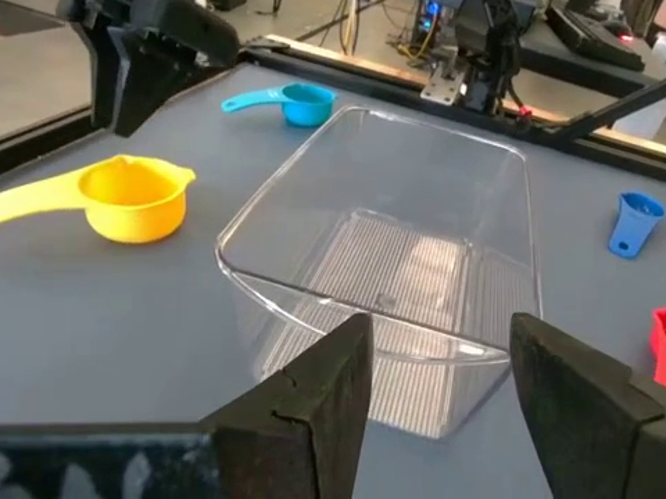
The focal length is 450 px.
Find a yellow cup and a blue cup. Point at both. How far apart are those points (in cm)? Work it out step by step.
Yellow cup: pixel (128, 189), depth ≈ 35.1 cm
Blue cup: pixel (640, 212), depth ≈ 49.3 cm
Gap in the image plane ≈ 47.8 cm
Depth gap = 49.3 − 35.1 = 14.2 cm
Straight-line distance = √(gap in the image plane² + depth gap²) = √(47.8² + 14.2²) = 49.9 cm
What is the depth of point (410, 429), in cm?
26.4
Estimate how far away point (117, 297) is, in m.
0.29
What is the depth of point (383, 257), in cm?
38.3
